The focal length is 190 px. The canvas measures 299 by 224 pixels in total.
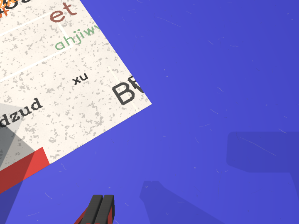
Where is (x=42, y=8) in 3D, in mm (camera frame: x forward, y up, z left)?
(224, 123, 127)

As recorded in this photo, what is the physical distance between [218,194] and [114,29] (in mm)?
194

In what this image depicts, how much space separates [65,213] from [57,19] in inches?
7.99

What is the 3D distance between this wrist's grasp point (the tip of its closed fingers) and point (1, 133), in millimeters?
132

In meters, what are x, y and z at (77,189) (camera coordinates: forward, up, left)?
(0.153, -0.063, 0.058)

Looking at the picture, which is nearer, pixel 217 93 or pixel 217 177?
pixel 217 177

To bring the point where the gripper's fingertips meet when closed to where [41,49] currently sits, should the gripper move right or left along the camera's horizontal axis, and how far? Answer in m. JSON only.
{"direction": "left", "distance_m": 0.092}

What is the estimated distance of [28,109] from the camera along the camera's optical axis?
17.8 cm

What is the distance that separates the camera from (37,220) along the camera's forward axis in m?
0.145

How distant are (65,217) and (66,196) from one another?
1.5cm

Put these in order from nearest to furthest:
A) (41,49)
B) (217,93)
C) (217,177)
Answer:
1. (217,177)
2. (217,93)
3. (41,49)

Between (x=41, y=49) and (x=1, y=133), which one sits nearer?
(x=1, y=133)

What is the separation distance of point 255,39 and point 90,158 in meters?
0.205

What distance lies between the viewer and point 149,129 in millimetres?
169

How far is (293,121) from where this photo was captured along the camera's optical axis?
0.168 m

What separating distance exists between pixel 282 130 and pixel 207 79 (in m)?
0.080

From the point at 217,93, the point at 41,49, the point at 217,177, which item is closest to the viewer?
the point at 217,177

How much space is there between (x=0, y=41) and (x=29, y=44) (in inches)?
1.37

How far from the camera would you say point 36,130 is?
171 mm

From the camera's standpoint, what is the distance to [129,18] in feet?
0.707

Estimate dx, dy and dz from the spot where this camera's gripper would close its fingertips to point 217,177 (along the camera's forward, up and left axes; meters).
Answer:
(0.050, -0.002, -0.080)

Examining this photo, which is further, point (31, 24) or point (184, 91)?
point (31, 24)

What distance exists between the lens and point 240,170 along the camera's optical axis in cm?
15.5

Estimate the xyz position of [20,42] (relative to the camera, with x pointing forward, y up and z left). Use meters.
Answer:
(0.206, 0.076, 0.141)

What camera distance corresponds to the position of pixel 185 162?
6.22 inches

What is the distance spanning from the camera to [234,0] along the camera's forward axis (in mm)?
222
